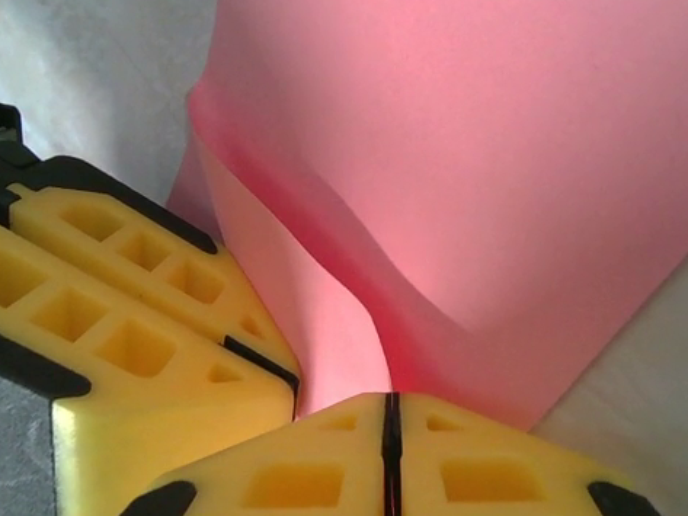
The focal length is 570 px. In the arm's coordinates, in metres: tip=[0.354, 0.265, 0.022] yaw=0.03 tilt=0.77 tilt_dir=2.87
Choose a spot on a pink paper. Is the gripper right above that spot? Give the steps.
Pink paper: at (499, 74)
Spot straight below the gripper: (437, 393)
Gap right in the image ~ 0.011 m
Gap up in the image ~ 0.056 m
Image right, in the arm's axes = (cos(yaw), sin(yaw)) = (cos(0.03), sin(0.03)) = (1.000, 0.030)
Image up, in the arm's axes = (-sin(yaw), cos(yaw)) = (-0.030, 1.000)
Move = gap right * image right + gap up * image up = 0.011 * (1.000, 0.030) + 0.056 * (-0.030, 1.000) = (0.009, 0.056) m
Goal = tip + move = (0.354, 0.265) + (0.009, 0.056) = (0.363, 0.321) m
Length of the move = sqrt(0.009**2 + 0.056**2) = 0.057 m
Lined up (within 0.02 m)? 0.057 >= 0.02, so no
